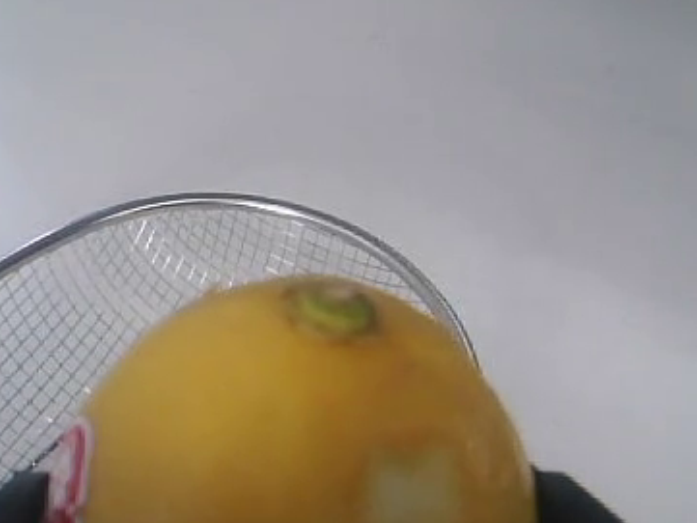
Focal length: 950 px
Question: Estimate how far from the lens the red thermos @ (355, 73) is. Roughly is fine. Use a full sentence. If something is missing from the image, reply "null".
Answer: null

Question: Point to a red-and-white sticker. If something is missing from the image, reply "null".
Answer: (60, 493)

